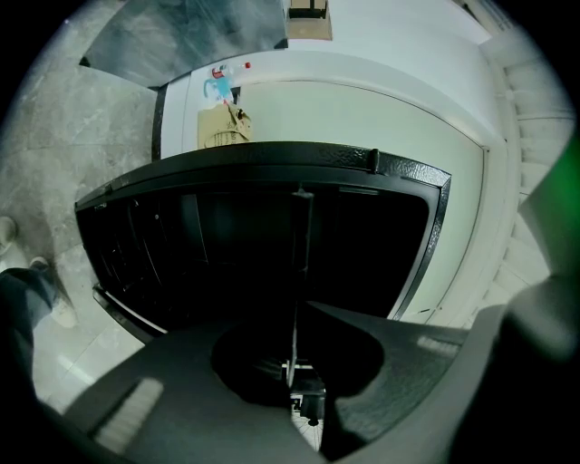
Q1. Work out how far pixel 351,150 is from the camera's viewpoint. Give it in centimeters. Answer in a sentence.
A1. I'd say 9.7 cm.

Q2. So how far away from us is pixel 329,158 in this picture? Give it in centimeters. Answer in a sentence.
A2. It's roughly 10.0 cm from the lens.

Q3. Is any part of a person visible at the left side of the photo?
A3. Yes, part of a leg.

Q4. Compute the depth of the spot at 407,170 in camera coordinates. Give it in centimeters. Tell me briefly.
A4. Roughly 9.6 cm.

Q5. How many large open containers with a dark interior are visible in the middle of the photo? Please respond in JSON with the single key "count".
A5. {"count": 1}

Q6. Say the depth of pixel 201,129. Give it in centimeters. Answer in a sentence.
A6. Pixel 201,129 sits about 47.8 cm away.

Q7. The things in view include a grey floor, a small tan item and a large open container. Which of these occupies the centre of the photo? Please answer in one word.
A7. Container

